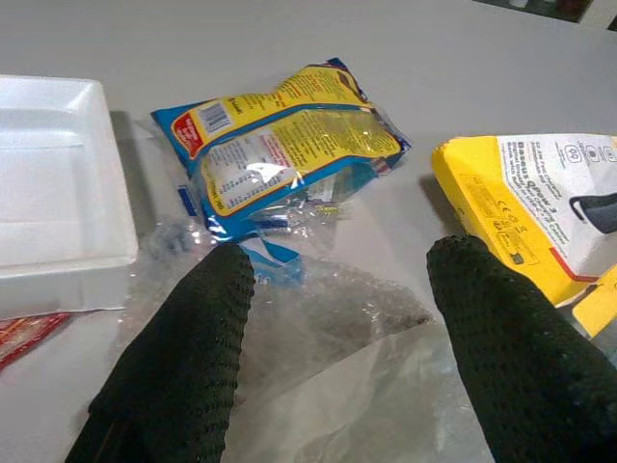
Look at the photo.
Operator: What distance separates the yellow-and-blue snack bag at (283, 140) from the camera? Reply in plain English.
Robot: About 0.207 m.
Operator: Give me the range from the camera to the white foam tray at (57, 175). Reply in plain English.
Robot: 0.206 m from the camera.
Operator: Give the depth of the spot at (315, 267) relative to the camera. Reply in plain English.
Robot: That's 0.205 m.
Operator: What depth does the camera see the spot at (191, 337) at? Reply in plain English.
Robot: I'd estimate 0.065 m.
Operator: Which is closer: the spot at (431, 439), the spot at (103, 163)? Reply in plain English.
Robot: That's the spot at (431, 439).
